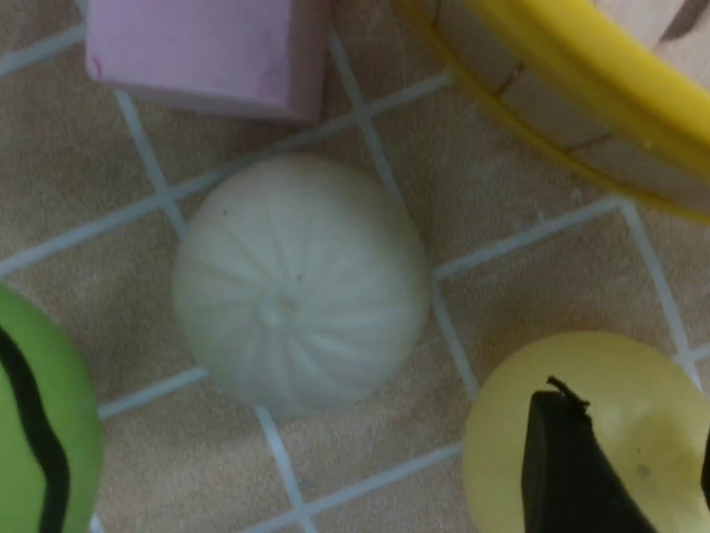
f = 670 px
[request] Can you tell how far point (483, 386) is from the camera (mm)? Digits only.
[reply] 154
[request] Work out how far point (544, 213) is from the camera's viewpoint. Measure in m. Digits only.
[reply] 0.150
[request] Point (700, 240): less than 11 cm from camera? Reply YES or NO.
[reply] NO
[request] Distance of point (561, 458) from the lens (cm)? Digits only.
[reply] 9.3
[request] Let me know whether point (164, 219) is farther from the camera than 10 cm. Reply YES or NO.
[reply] YES
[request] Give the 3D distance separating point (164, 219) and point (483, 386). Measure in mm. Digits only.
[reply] 83
